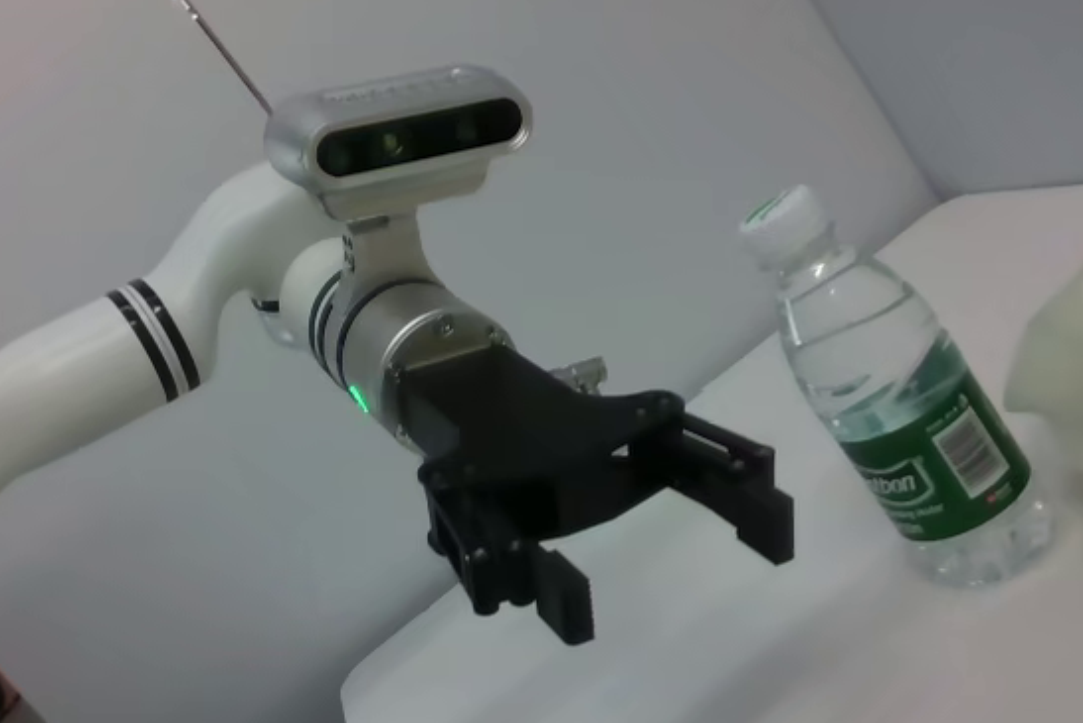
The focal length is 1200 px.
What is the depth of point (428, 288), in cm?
50.9
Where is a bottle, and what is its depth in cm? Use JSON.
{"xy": [897, 405], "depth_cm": 46.9}
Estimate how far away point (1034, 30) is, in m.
0.725
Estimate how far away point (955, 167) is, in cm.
89.8
